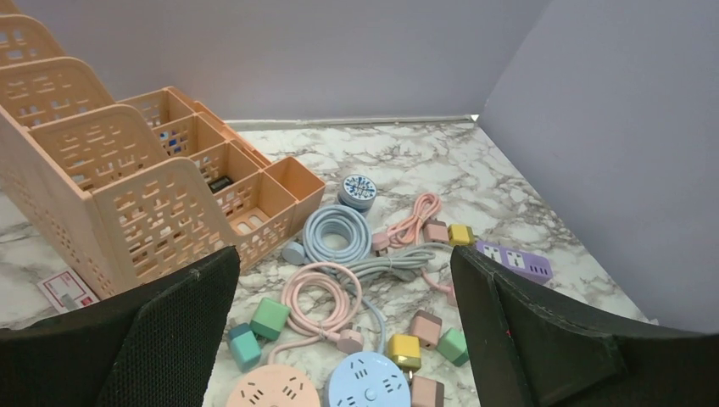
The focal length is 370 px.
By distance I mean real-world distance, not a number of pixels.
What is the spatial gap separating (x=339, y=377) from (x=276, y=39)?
57.6cm

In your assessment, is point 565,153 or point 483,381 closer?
point 483,381

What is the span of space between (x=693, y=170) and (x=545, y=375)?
84.3 centimetres

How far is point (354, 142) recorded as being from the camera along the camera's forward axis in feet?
2.72

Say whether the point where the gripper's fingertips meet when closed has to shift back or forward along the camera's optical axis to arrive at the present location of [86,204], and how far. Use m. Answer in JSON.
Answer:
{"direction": "forward", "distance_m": 0.103}

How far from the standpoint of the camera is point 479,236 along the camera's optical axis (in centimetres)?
74.5

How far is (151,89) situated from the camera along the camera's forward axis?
643mm

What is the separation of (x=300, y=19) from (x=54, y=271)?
54.2cm

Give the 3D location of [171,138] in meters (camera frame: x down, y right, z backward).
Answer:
(-0.114, -0.316, -0.602)

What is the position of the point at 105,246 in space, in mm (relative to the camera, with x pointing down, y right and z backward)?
(30, -205, -289)

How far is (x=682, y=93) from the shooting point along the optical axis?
2.230 ft

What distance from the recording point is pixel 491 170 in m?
0.92

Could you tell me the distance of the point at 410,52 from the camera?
820 mm

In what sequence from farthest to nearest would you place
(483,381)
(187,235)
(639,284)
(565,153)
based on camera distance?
(565,153), (639,284), (187,235), (483,381)

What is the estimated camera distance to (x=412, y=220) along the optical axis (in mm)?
679

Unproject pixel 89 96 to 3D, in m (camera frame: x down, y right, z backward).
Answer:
(-0.113, -0.277, -0.368)

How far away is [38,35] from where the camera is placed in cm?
37.5

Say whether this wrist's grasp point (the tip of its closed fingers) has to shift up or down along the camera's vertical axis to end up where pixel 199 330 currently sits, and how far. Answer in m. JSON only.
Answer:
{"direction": "down", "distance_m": 0.019}

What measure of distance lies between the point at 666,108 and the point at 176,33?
2.960 feet

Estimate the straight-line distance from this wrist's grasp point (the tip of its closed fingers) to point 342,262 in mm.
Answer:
423

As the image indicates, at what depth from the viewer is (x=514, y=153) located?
1014 mm

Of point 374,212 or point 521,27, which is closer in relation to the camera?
point 374,212

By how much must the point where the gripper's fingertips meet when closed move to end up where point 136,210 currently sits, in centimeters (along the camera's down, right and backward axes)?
(-1.6, -17.5, -14.4)

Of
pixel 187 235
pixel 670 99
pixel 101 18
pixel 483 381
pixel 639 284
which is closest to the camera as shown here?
pixel 483 381

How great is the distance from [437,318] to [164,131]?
521mm

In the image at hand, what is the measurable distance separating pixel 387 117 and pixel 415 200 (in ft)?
0.99

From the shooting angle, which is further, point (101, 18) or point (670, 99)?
point (670, 99)
